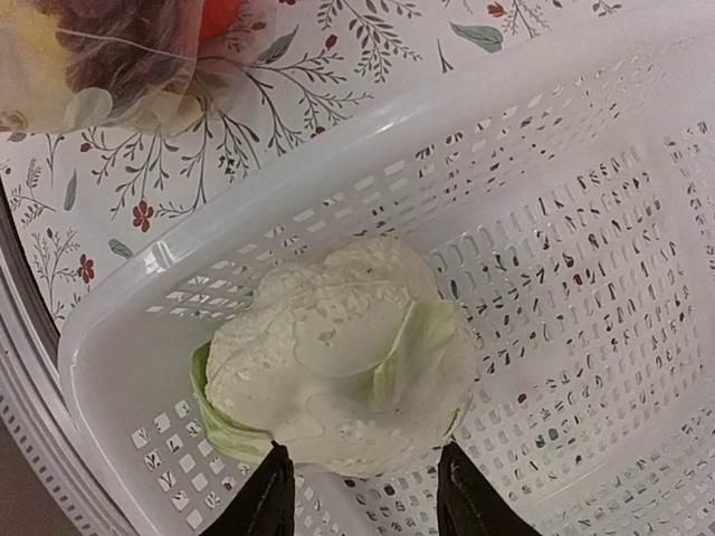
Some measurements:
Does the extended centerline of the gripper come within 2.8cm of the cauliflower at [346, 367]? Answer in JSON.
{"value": true}

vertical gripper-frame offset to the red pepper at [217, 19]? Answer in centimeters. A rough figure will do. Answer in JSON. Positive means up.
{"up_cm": 14}

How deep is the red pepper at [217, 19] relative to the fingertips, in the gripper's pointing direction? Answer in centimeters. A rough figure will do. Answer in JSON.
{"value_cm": 16}

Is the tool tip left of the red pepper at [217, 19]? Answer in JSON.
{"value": false}

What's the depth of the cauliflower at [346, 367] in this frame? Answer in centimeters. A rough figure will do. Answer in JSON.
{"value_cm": 11}

